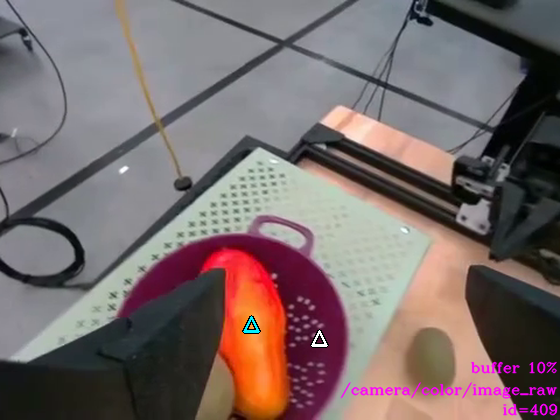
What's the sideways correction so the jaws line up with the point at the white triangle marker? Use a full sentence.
The lateral shift required before the jaws line up with the point at the white triangle marker is 4 millimetres to the left.

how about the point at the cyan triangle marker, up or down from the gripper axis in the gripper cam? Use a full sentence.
From the wrist cam's viewpoint, getting the tool on the point at the cyan triangle marker means going down.

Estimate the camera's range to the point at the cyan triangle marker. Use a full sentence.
Seen from the camera, the point at the cyan triangle marker lies at a depth of 242 millimetres.

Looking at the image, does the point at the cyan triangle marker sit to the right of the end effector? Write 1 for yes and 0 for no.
0

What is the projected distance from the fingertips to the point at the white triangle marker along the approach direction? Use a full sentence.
To be level with the point at the white triangle marker, the gripper must still advance 131 millimetres.

